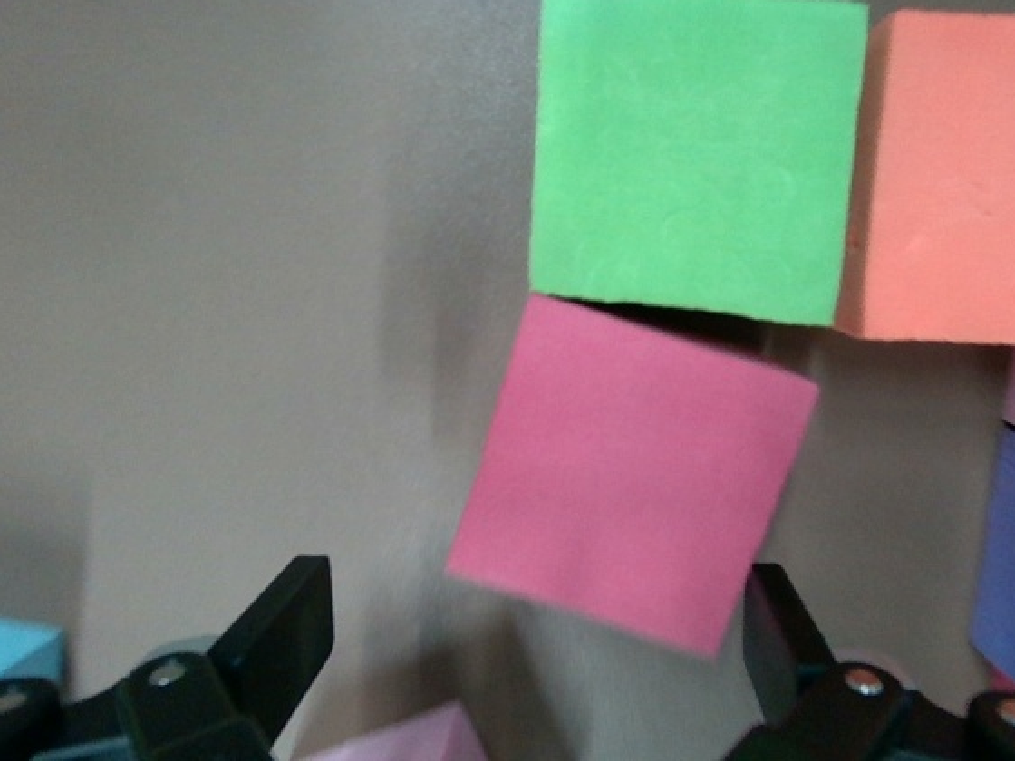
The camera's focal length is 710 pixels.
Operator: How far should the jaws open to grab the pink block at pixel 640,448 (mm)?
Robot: About 56 millimetres across.
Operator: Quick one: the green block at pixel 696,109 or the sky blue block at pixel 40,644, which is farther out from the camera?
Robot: the sky blue block
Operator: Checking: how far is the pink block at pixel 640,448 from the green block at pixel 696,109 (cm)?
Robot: Around 6.4 centimetres.
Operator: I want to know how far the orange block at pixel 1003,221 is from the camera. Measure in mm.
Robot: The depth is 128 millimetres.
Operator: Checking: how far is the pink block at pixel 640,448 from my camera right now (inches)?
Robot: Approximately 5.3 inches.
